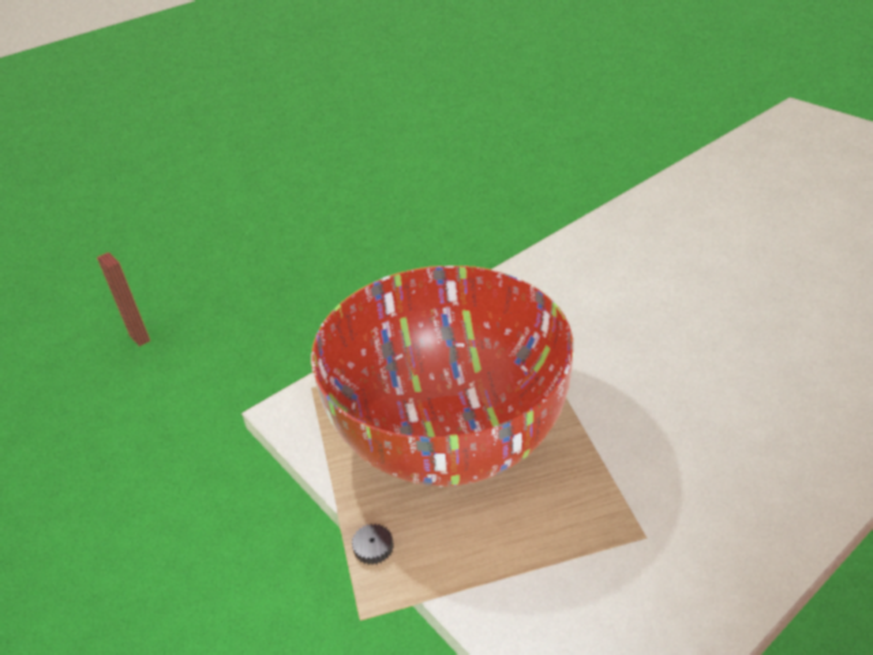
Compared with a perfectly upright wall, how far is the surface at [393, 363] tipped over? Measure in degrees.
40
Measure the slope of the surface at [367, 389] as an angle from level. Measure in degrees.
48
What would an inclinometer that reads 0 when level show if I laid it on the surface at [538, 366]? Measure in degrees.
59
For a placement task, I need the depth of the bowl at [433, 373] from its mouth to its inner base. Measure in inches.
5.2
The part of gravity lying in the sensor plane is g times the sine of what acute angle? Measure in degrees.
50
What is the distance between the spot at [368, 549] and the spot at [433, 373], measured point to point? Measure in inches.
9.4
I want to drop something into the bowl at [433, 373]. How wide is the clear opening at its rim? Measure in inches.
10.0
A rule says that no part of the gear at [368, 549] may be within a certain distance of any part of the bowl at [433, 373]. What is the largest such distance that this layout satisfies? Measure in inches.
1.8
